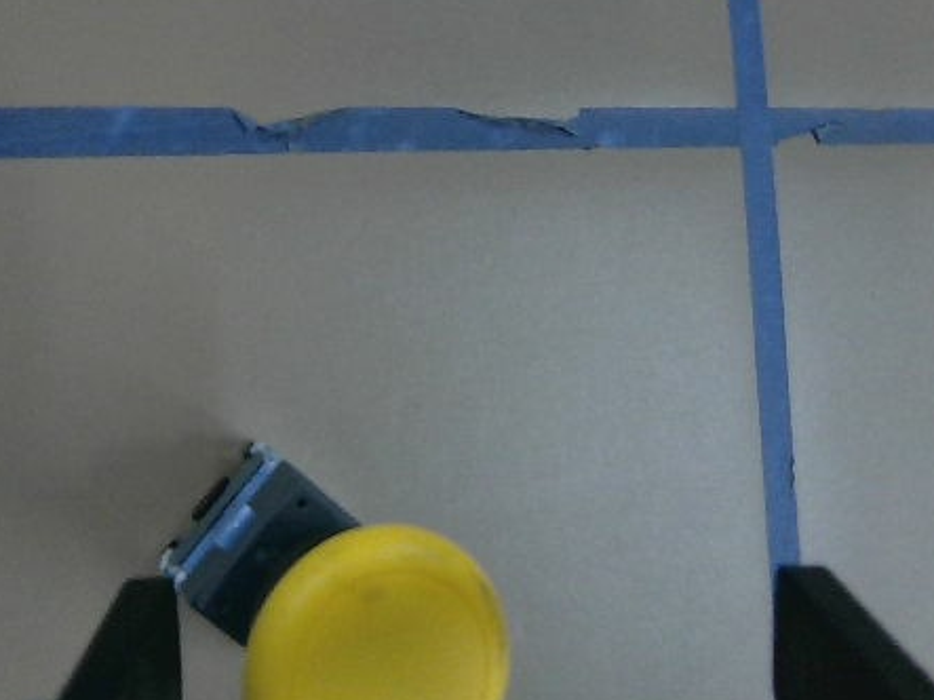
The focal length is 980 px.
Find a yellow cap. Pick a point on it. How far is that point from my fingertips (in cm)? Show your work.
Where the fingertips would meet: pixel (470, 600), depth ≈ 16.0 cm
Yellow cap: pixel (380, 639), depth ≈ 15.5 cm
Ahead = object depth − fingertip depth = 15.5 − 16.0 = -0.5 cm
Right of the fingertips ≈ -1.5 cm
Down from the fingertips ≈ 0.5 cm
Distance = √(ahead² + right² + down²) = √((-0.5)² + (-1.5)² + 0.5²) = 1.7 cm
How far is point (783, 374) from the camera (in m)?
0.250
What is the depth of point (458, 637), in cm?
15.9
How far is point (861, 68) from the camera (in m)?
0.264
